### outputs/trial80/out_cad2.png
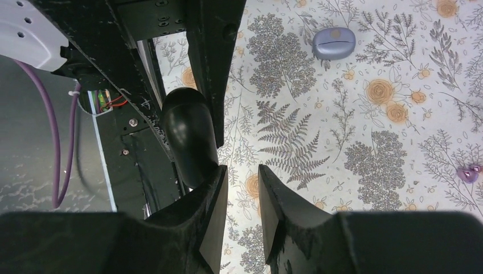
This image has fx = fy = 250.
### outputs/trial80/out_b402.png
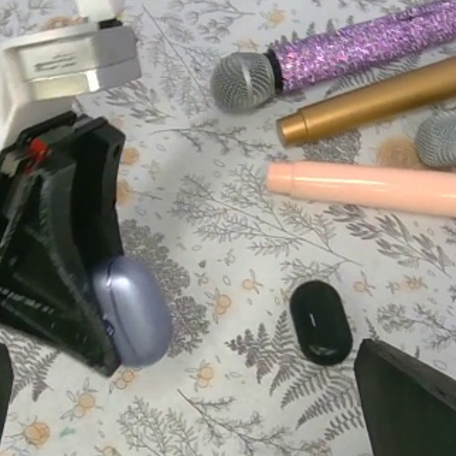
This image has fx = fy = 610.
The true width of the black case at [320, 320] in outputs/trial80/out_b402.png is 39 millimetres.
